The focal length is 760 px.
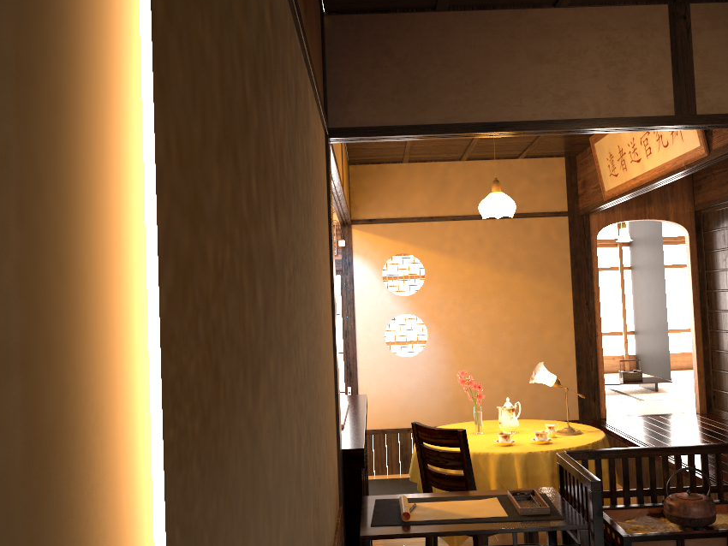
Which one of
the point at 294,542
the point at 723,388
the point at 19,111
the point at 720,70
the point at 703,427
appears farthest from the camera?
the point at 723,388

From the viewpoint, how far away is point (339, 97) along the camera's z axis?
11.8 feet

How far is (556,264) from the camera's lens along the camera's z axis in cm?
743

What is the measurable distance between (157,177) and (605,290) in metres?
16.0

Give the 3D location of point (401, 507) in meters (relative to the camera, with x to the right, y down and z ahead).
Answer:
(0.15, 0.97, 3.14)

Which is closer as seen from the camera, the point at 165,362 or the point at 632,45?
the point at 165,362

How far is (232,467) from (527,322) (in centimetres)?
669

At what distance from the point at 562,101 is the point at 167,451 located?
3260mm

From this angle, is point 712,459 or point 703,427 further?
point 703,427

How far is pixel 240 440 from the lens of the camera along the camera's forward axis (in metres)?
1.02

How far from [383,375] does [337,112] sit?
4209 mm

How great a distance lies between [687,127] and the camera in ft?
11.8

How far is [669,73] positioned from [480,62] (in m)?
0.91

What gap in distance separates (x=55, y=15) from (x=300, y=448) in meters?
1.34

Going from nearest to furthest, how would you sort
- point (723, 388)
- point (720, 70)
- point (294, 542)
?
point (294, 542)
point (720, 70)
point (723, 388)

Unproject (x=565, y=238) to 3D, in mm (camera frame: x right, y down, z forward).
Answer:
(1993, -342, 7433)

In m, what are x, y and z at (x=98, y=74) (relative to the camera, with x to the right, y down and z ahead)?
(-0.25, -0.19, 0.72)

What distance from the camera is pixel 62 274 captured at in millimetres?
611

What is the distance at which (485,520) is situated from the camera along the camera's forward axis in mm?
2993

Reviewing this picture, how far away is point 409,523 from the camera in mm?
3011

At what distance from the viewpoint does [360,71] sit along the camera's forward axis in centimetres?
359

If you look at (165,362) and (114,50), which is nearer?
(165,362)

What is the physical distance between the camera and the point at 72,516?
612mm
